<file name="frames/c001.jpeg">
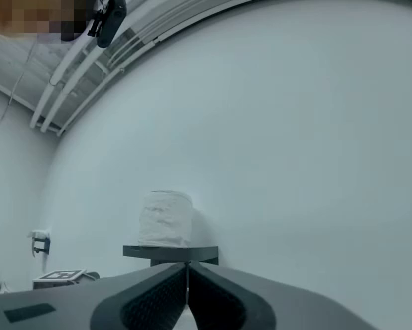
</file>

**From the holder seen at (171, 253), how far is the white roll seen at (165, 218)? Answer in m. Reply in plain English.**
Just about 0.059 m.

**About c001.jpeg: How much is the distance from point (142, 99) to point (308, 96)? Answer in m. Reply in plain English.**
About 0.710 m.

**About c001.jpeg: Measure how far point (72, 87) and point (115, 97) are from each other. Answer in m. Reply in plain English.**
They're about 0.725 m apart.

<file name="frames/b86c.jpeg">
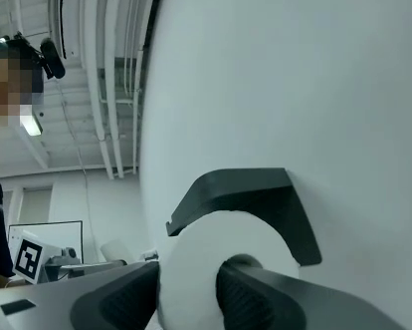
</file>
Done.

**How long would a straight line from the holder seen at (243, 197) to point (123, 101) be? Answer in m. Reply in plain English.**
My estimate is 1.689 m.

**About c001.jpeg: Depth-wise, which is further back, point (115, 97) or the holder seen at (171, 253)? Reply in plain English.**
Point (115, 97) is the more distant one.

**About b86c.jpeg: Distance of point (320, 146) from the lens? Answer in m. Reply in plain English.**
Depth: 0.119 m.

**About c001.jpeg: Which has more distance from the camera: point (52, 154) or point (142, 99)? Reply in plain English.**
Point (52, 154), I'd say.

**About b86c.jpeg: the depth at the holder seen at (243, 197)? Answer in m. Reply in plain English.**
About 0.123 m from the camera.

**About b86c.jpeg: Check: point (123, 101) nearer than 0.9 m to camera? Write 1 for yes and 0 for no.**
0

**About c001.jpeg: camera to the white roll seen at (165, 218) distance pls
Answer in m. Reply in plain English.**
Roughly 0.233 m from the viewpoint.

